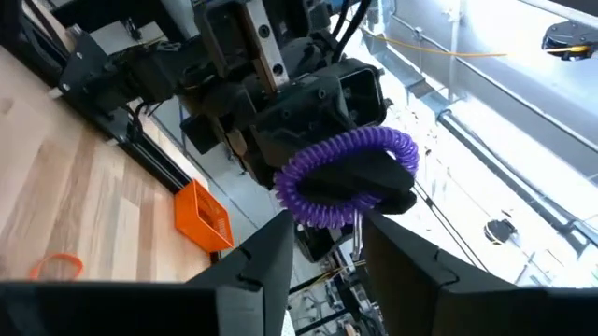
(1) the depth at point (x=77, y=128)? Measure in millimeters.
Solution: roughly 451 mm
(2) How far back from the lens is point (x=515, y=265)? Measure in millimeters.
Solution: roughly 3297 mm
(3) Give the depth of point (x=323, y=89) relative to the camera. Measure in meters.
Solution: roughly 0.166 m
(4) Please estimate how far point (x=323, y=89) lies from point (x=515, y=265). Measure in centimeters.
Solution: roughly 405.7 cm
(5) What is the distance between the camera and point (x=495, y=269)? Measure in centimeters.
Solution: roughly 349.5 cm
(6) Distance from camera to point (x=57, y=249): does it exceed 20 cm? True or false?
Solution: true
